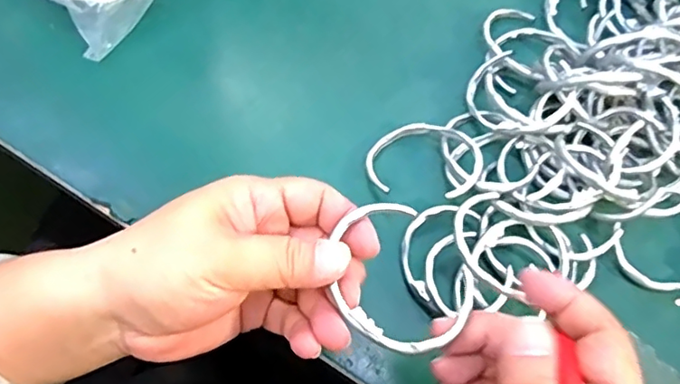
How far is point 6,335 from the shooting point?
9.02 inches

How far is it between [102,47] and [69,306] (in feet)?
0.662

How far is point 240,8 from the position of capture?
401mm

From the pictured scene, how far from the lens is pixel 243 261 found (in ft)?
0.733

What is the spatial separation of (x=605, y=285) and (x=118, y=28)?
1.121 feet

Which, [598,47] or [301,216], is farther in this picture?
[598,47]

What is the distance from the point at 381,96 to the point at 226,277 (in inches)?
7.60

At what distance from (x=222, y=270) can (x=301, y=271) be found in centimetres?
3.2

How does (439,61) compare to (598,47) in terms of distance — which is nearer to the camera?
(598,47)

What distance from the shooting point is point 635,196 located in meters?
0.310

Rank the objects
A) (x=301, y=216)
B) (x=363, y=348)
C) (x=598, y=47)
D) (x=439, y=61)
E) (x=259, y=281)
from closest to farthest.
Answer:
(x=259, y=281)
(x=301, y=216)
(x=363, y=348)
(x=598, y=47)
(x=439, y=61)

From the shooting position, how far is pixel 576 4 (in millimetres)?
402

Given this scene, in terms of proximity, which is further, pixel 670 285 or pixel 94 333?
pixel 670 285

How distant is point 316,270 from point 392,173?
134 mm

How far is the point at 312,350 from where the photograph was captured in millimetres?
238

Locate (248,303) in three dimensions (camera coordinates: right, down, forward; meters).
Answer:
(-0.042, 0.052, 0.261)

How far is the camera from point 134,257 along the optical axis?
0.221 meters

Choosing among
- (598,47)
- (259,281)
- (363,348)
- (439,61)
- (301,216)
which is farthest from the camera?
(439,61)

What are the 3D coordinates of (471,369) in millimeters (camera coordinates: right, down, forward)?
(57, 77, 244)

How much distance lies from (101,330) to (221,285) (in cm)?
5.6

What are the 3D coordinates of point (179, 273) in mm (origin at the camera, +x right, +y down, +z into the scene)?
(-62, 31, 216)

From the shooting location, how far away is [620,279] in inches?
12.79

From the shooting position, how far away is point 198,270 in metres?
0.218
